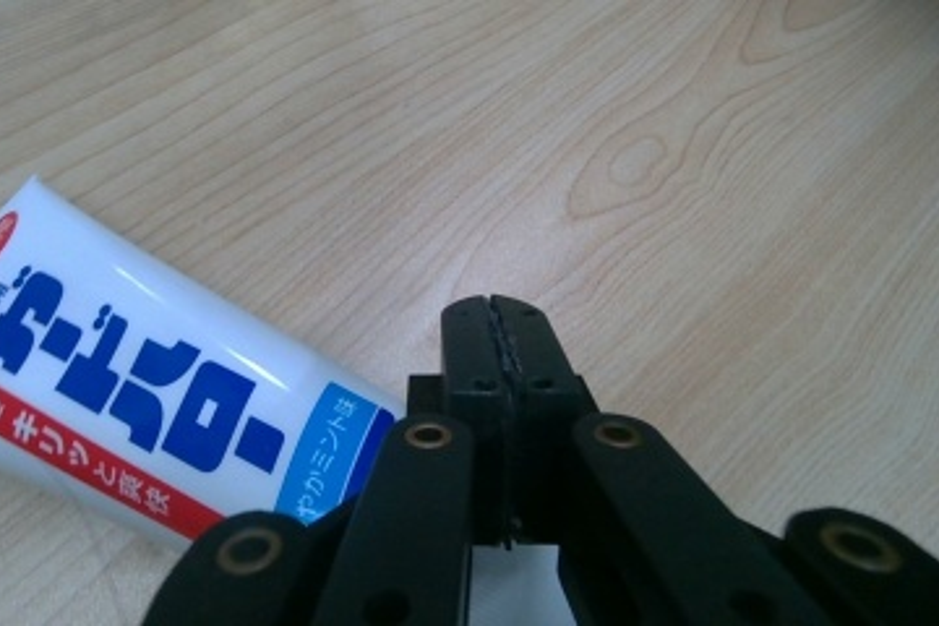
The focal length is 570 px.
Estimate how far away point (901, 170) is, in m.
0.181
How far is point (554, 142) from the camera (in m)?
0.171
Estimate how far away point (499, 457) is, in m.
0.078
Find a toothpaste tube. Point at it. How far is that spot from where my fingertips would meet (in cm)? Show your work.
Where the fingertips would meet: pixel (479, 345), depth: about 11.2 cm
Toothpaste tube: pixel (71, 366), depth: about 10.7 cm
Ahead = object depth - fingertip depth = 10.7 - 11.2 = -0.5 cm
Right of the fingertips: about -7.8 cm
Down from the fingertips: about 0.4 cm
Total distance = sqrt(ahead^2 + right^2 + down^2) = sqrt((-0.5)^2 + (-7.8)^2 + 0.4^2) = 7.8 cm
